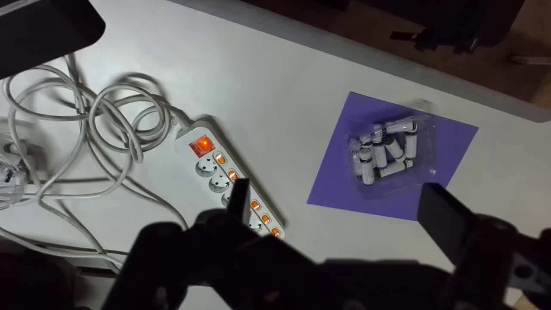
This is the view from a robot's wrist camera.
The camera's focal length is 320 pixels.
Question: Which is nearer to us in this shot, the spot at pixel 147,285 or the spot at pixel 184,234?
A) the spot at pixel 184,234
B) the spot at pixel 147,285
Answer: B

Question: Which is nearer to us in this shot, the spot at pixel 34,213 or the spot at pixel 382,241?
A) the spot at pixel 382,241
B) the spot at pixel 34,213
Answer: B

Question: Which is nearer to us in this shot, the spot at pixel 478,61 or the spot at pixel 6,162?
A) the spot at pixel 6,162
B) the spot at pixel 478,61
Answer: A

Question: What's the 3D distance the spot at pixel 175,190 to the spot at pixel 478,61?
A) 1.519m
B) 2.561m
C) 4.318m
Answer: A

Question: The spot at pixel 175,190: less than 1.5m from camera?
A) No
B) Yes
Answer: B

